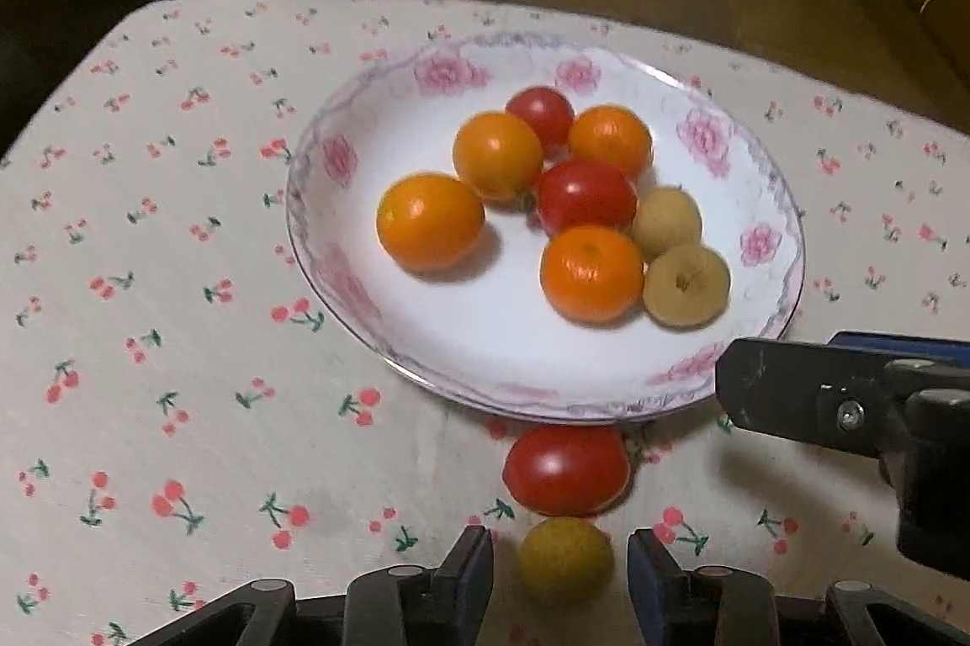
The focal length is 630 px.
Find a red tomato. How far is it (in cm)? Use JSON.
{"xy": [559, 470], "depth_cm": 17.7}
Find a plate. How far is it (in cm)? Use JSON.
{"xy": [474, 334], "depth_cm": 20.5}
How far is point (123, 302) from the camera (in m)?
0.189
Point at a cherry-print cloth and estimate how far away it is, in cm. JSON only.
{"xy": [138, 420], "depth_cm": 17.4}
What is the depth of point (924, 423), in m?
0.067
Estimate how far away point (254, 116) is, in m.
0.241
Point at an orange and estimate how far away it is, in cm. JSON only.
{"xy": [591, 269], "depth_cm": 20.0}
